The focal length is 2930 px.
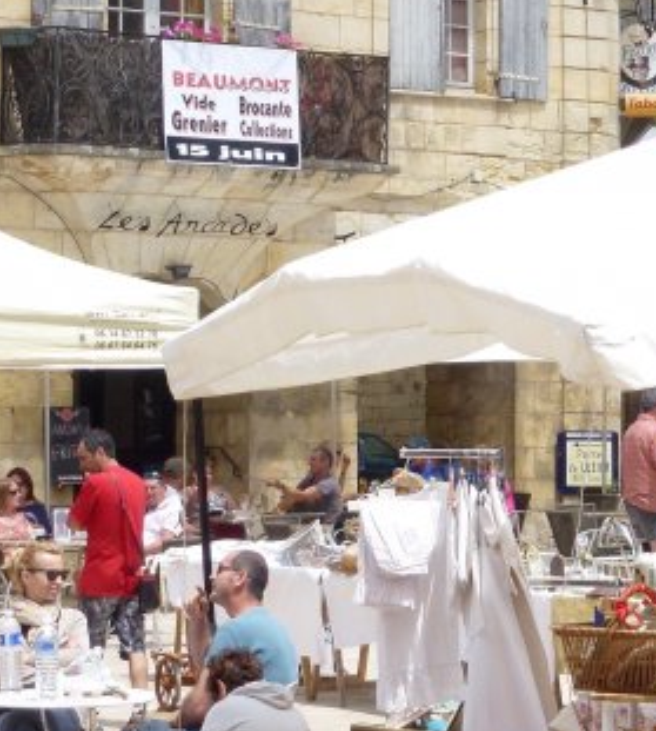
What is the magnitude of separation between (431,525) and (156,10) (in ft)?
41.4

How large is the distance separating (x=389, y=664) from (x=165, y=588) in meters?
4.79

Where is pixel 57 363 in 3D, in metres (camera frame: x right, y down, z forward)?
(-1.06, -0.01, 11.51)

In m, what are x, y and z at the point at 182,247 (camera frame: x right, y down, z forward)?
(-1.24, -1.00, 24.86)

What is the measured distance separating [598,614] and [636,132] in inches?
802

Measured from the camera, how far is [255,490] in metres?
25.0

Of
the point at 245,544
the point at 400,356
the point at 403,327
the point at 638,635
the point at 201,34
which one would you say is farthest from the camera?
the point at 201,34

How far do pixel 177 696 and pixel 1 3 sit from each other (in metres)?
12.7

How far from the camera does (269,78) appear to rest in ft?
81.3

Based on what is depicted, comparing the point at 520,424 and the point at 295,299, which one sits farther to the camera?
the point at 520,424

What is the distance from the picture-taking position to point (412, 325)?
9054 mm

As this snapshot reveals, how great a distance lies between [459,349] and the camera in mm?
11419

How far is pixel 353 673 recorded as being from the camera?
17336 millimetres

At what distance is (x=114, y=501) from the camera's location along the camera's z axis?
14644mm

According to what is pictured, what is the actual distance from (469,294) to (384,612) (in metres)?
4.34

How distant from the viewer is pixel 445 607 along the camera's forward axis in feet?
36.3

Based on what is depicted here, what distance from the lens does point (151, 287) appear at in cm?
1188

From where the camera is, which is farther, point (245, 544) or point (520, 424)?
point (520, 424)

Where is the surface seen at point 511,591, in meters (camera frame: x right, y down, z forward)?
(0.64, 0.78, 10.24)

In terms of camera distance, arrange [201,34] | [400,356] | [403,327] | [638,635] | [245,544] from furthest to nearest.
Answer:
1. [201,34]
2. [245,544]
3. [400,356]
4. [403,327]
5. [638,635]

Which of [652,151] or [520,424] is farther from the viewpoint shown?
[520,424]

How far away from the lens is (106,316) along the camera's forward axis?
1127 centimetres

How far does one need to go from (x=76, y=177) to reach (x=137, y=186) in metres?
0.62
